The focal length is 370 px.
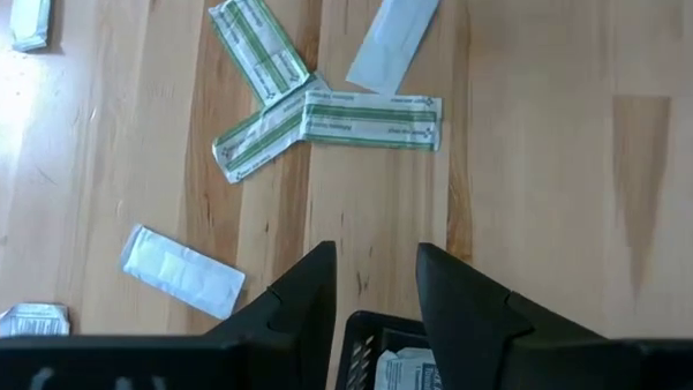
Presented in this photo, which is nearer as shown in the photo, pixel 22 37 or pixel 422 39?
pixel 422 39

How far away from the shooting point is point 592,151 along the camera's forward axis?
220 mm

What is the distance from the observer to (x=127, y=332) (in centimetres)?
24.7

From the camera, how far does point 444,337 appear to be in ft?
0.279

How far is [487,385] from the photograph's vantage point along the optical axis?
0.066 metres

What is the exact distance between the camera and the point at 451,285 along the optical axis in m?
0.079

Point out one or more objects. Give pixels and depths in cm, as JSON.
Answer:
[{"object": "packet", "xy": [405, 373], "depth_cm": 21.6}]

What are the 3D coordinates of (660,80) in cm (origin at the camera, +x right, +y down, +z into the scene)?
(18.6, -6.8, 22.0)

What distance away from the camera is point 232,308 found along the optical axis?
0.782 feet

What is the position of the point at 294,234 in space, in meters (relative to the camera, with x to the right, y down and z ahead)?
(-0.033, 0.026, 0.240)

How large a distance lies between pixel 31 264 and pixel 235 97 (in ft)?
0.621

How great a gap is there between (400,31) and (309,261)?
204mm

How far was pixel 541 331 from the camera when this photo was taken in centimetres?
5.9

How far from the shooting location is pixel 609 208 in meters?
0.215

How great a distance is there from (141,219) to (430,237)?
195 millimetres

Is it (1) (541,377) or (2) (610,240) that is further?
(2) (610,240)

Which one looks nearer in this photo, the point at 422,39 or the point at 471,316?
the point at 471,316

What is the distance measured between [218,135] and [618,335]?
0.273 metres
